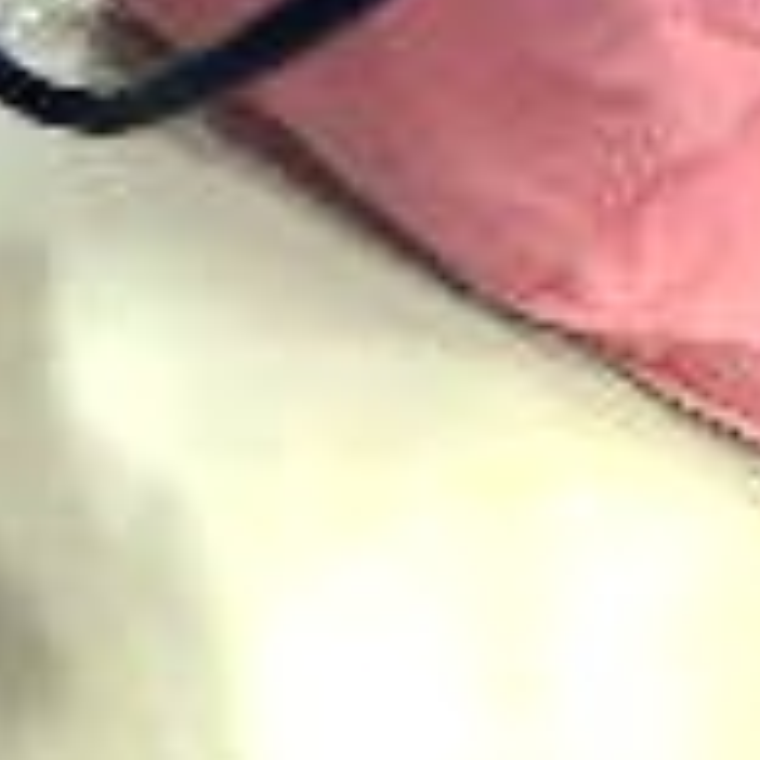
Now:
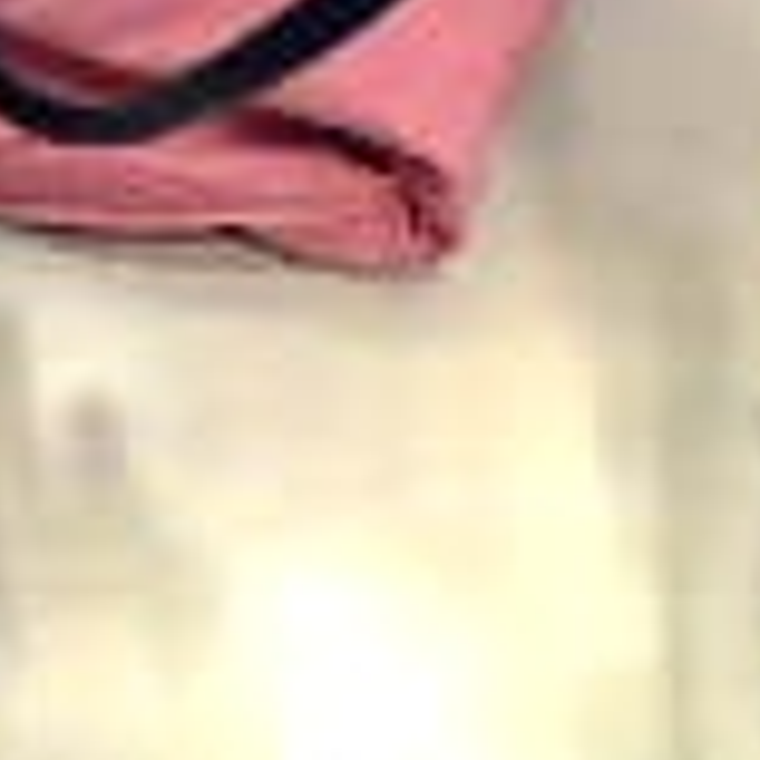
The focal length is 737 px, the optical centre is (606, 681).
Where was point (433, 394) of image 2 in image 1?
out of view
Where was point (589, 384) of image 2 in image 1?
out of view
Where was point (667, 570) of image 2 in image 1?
out of view
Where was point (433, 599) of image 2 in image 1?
out of view
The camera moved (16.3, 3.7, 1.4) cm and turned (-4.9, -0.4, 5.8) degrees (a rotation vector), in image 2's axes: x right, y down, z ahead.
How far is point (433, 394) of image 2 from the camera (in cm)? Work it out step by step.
Same point in image 1: out of view, so can't triangulate
Depth by eye: about 25.3 cm
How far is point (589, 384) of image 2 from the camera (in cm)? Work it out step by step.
Same point in image 1: out of view, so can't triangulate
Depth by eye: about 29.0 cm
